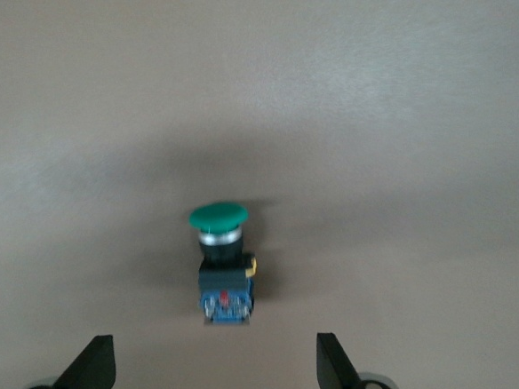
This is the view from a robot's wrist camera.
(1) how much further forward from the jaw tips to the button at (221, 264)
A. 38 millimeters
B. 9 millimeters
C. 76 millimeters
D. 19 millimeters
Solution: C. 76 millimeters
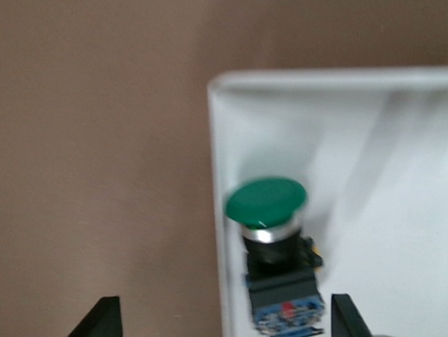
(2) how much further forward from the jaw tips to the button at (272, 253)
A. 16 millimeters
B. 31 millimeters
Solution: B. 31 millimeters
